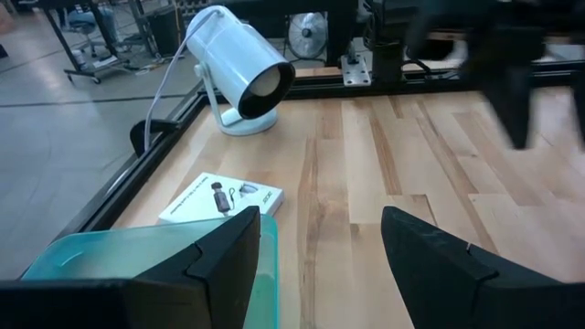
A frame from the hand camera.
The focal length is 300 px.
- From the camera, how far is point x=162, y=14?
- 355.0 centimetres
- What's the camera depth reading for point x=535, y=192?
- 33.1 centimetres
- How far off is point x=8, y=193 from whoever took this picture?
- 201.9 centimetres
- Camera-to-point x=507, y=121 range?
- 19.2 centimetres
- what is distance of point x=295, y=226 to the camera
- 32.4 centimetres
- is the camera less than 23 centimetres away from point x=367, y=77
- no
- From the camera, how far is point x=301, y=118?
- 53.3 centimetres
